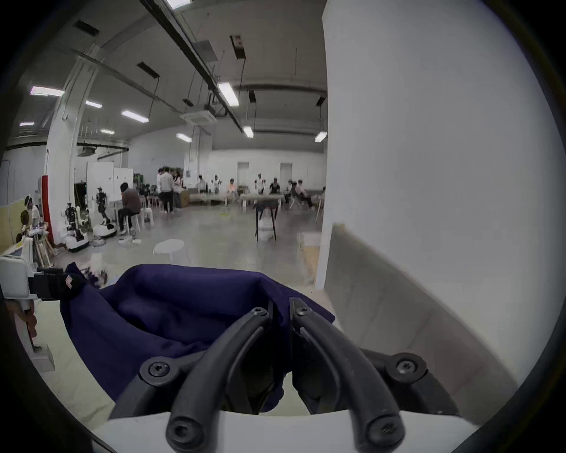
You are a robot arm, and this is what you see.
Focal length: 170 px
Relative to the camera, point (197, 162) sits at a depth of six hundred forty-nine centimetres.
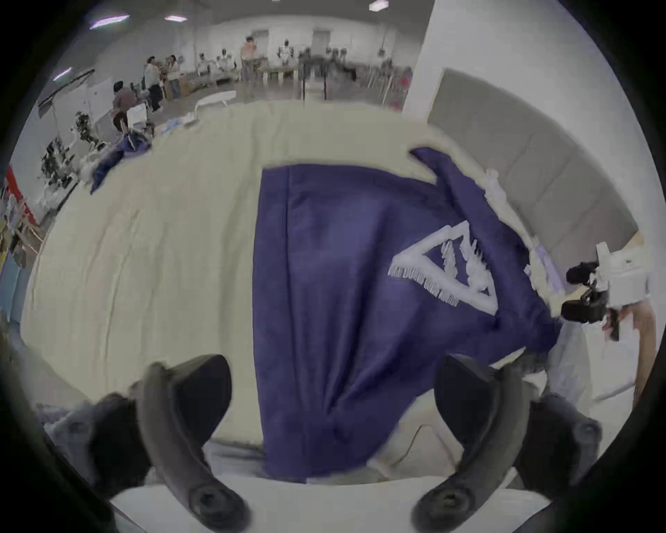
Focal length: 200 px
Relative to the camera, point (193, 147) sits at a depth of thirty-nine centimetres.
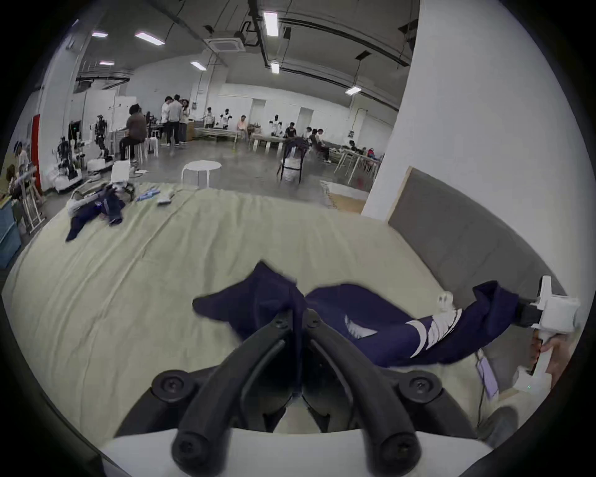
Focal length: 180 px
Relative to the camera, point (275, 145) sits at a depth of six hundred eight centimetres.
